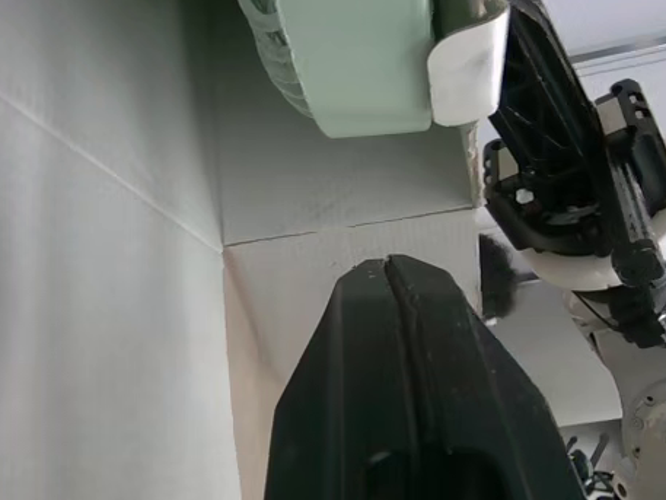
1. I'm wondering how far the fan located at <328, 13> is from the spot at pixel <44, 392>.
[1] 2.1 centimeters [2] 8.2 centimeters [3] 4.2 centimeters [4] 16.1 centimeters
2
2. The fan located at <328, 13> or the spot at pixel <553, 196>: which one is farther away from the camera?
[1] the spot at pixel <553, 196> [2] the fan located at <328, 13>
1
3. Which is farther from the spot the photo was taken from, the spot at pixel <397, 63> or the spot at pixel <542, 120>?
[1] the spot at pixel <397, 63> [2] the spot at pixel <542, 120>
2
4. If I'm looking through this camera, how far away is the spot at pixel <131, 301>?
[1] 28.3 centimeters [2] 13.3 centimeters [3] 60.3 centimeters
2
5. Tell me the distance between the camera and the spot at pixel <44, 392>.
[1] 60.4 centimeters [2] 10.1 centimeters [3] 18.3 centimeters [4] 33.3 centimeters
2
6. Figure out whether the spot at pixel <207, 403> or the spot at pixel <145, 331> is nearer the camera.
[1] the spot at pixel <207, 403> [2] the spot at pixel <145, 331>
2
